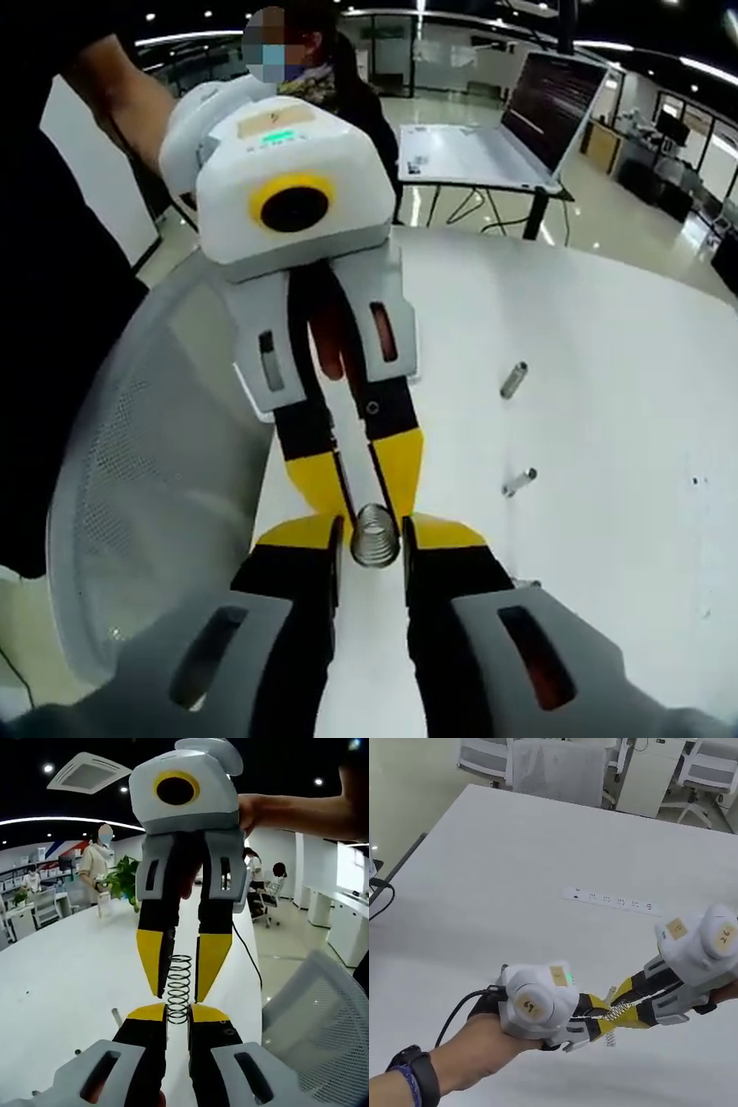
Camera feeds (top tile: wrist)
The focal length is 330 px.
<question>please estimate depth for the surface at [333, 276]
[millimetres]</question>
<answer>Maybe 141 millimetres.</answer>
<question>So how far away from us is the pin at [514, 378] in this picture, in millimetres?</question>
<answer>Close to 327 millimetres.</answer>
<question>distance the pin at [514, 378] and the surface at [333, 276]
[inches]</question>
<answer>approx 10.2 inches</answer>
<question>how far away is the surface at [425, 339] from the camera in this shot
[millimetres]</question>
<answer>I'd say 412 millimetres.</answer>
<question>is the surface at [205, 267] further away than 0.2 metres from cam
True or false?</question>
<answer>true</answer>
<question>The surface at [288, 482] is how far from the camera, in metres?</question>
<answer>0.311 metres from the camera.</answer>
